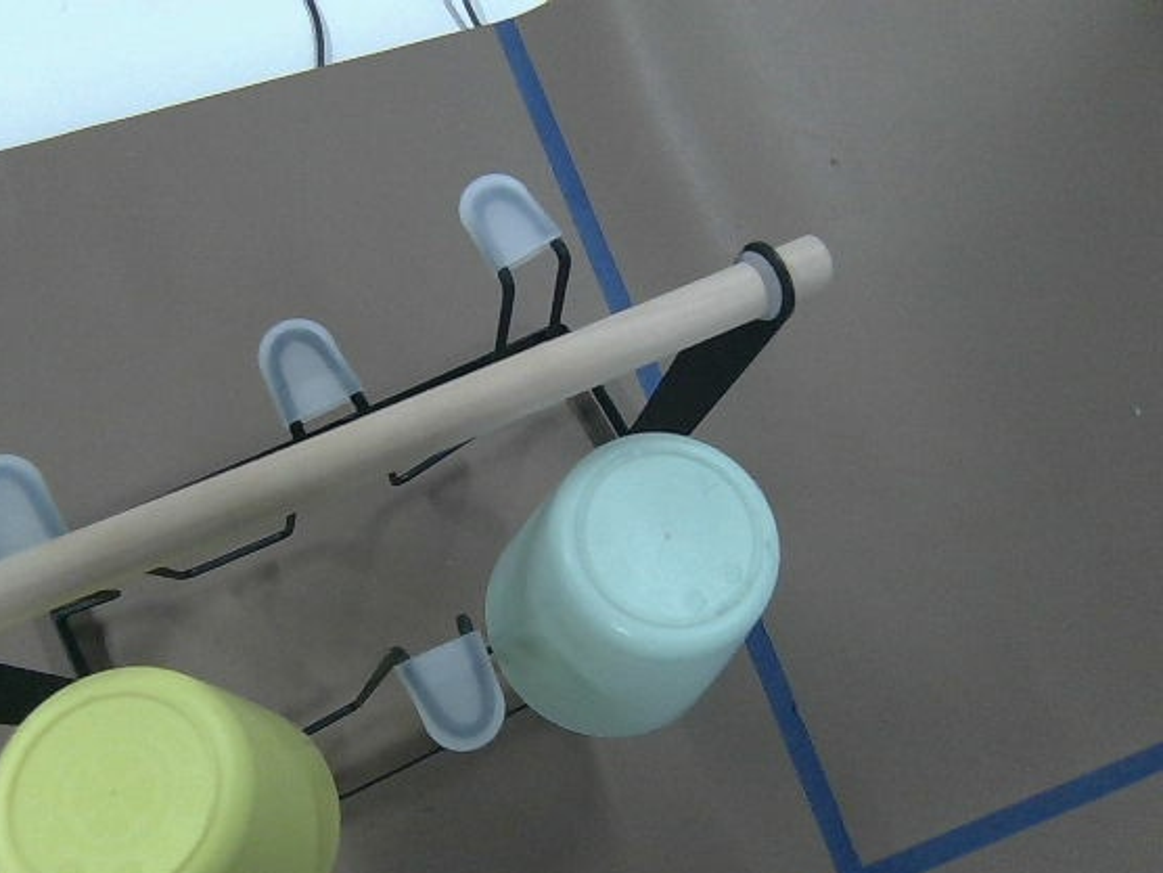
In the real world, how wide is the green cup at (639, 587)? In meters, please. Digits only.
0.059
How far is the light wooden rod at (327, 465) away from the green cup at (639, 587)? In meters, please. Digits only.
0.079
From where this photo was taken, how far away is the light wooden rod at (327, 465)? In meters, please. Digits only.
0.209
